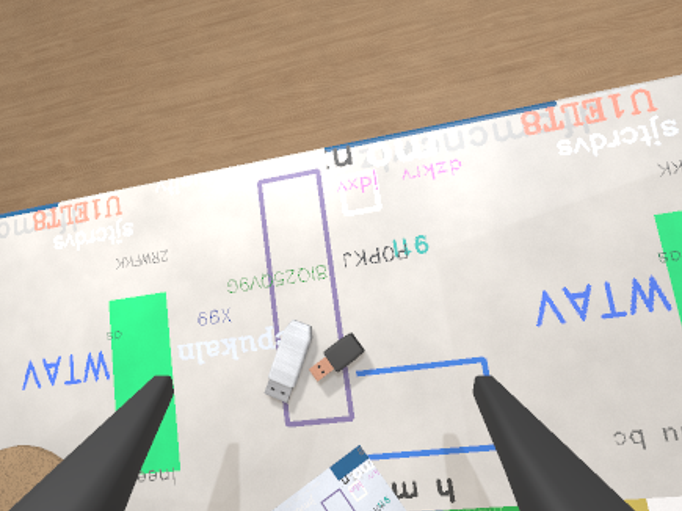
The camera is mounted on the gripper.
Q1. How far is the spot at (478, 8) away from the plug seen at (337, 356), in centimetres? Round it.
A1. 124 cm

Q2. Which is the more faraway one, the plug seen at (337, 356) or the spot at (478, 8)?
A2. the spot at (478, 8)

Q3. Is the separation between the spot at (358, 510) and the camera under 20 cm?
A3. no

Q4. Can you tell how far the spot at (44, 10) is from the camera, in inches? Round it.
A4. 57 in

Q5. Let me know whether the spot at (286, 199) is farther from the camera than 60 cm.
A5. no

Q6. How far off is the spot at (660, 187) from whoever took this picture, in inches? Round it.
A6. 10 in

